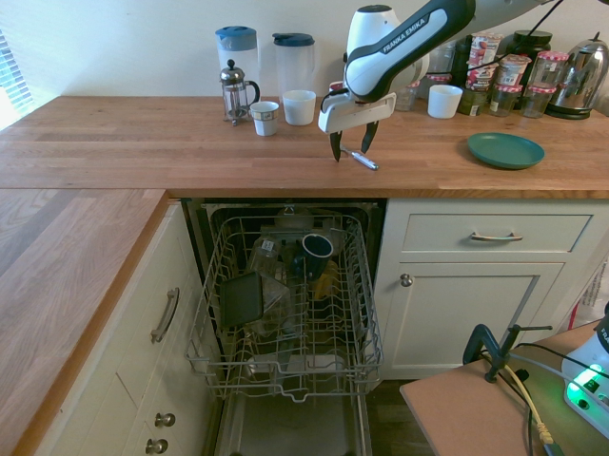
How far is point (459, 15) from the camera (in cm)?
53.8
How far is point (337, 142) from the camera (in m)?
0.914
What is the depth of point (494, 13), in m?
0.536
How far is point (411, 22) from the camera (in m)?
0.582
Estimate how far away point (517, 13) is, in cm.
54.0
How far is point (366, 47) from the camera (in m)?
0.657
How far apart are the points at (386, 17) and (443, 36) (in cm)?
19.2
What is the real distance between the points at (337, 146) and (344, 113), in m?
0.091
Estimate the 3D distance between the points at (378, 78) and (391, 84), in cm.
3.3
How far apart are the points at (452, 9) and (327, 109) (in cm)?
33.5
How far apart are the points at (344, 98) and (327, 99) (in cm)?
4.2
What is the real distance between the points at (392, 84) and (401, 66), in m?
0.054
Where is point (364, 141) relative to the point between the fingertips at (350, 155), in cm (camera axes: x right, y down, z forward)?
3.6, -3.5, -0.8
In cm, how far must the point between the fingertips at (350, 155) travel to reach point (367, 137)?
6.3
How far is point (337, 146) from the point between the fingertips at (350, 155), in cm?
7.2
